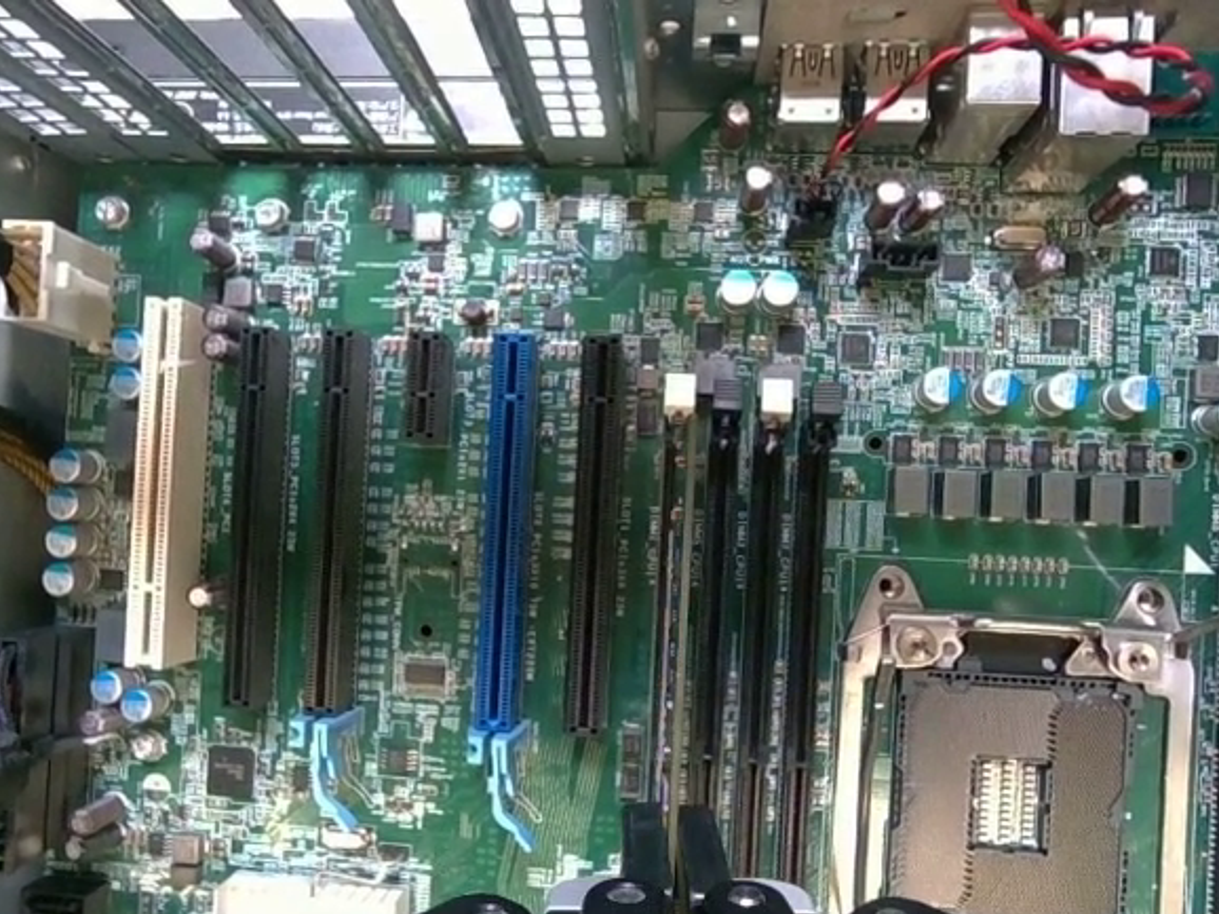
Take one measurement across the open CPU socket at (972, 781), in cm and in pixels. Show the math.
Physical span ≈ 7.8 cm
Opposite edges: (834, 773), (1190, 794)
Span in the image = √((1190 - 834)² + (794 - 773)²) = 357 px
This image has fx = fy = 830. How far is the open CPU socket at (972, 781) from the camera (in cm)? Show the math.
Depth = focal length · physical span / span in the image = 830 · 7.8 / 357 = 18.1 cm
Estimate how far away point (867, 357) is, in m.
0.19
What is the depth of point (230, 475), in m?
0.20
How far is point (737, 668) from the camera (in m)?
0.19
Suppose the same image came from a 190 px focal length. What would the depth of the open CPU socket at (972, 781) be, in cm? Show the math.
Depth = focal length · physical span / span in the image = 190 · 7.8 / 357 = 4.2 cm
